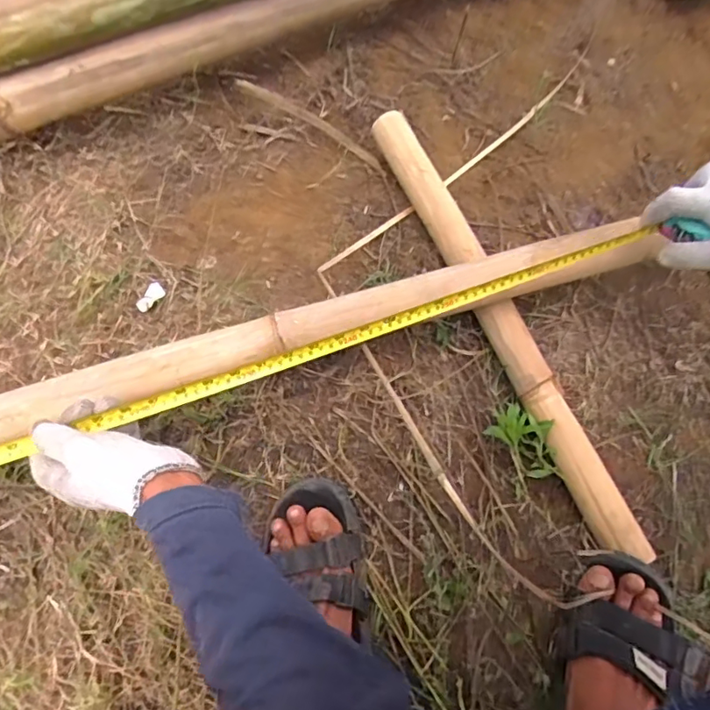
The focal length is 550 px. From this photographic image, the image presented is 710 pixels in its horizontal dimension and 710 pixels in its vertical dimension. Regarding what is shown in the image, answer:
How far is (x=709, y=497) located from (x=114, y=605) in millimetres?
678

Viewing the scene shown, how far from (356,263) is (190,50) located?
14.70 inches

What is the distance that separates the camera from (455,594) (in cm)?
58.5

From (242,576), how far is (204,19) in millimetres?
711

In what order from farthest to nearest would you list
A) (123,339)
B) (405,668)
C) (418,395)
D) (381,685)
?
(123,339) → (418,395) → (405,668) → (381,685)

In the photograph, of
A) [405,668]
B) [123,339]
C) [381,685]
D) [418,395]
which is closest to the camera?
[381,685]

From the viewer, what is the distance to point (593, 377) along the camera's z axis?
0.674 metres

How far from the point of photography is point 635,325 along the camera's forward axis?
0.689 m

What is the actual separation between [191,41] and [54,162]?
25.7 cm

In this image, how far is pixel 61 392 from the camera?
54.9cm

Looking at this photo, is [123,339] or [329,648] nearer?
[329,648]

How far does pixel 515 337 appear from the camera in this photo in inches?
25.38

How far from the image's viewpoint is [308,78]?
2.745ft

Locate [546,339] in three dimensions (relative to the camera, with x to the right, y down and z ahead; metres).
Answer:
(0.236, -0.019, 0.683)

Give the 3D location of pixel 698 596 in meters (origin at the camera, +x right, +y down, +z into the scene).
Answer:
(0.377, 0.265, 0.607)

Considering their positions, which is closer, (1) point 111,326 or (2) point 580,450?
(2) point 580,450

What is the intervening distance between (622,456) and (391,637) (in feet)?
1.092

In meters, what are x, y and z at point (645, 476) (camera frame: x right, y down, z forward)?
(0.332, 0.139, 0.632)

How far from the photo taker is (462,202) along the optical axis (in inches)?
29.03

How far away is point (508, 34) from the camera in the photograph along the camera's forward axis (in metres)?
0.852

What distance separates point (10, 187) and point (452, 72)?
2.165 feet

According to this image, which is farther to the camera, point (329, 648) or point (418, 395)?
point (418, 395)

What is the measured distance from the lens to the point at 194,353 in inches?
22.19
